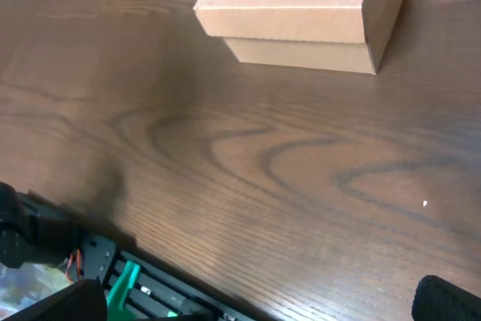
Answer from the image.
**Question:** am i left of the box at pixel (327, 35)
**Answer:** Yes

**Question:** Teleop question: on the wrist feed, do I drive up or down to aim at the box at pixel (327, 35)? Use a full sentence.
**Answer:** To be aimed dead at the box at pixel (327, 35), I should move in my camera view up.

